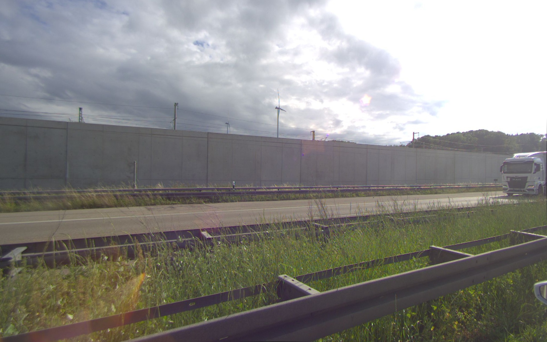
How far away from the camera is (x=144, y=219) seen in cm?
976

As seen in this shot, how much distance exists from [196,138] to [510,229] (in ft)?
74.9

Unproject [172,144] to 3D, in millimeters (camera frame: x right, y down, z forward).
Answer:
(-8489, -2257, 23185)

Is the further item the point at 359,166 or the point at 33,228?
the point at 359,166

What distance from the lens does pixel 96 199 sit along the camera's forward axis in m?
15.2

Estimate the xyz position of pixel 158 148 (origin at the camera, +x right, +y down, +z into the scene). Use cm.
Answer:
(-942, -190, 2265)

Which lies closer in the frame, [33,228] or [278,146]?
[33,228]

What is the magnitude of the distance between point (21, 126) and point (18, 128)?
20 cm

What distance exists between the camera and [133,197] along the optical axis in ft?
53.8

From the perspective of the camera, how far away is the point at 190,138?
78.3 feet

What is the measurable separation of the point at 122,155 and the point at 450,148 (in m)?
46.0

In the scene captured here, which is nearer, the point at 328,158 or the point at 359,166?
the point at 328,158

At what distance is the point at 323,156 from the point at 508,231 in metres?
27.5

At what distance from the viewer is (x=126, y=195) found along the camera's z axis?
16120 millimetres

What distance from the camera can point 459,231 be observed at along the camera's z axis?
5.32 m

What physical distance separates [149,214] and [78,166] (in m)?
12.9

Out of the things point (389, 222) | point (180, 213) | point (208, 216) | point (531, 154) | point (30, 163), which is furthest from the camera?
point (531, 154)

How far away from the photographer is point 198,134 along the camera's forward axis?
24.2 metres

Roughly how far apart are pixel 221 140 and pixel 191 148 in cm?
276

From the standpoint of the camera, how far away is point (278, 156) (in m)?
28.3

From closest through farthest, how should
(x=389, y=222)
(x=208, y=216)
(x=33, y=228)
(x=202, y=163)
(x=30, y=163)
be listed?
(x=389, y=222)
(x=33, y=228)
(x=208, y=216)
(x=30, y=163)
(x=202, y=163)

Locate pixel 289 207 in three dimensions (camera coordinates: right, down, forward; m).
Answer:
(0.68, 1.67, 14.29)

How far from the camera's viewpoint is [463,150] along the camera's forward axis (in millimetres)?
46581
